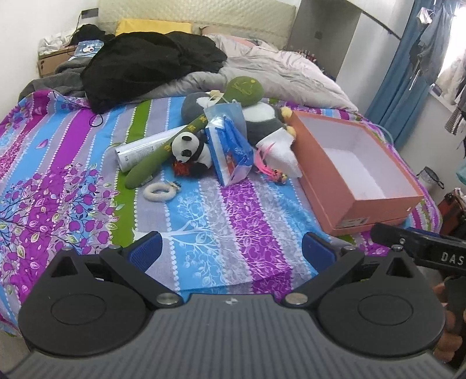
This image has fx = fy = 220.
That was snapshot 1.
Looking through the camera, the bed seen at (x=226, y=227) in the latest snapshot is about 40.6 cm away.
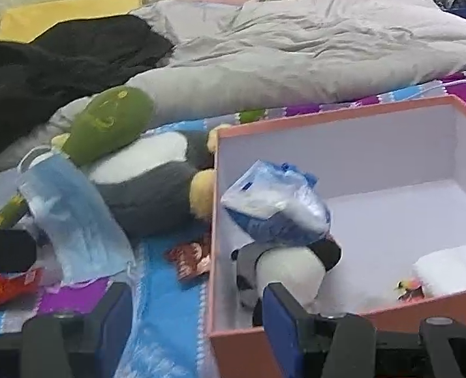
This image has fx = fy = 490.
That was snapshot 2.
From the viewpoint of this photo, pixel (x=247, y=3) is 130.5 cm away.
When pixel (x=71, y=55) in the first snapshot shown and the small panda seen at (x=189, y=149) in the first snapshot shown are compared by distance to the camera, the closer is the small panda seen at (x=189, y=149) in the first snapshot shown.
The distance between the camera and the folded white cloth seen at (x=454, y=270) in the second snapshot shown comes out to 39.0 cm.
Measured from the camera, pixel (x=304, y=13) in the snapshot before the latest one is 161.9 cm away.
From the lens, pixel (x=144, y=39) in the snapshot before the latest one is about 61.2 cm away.
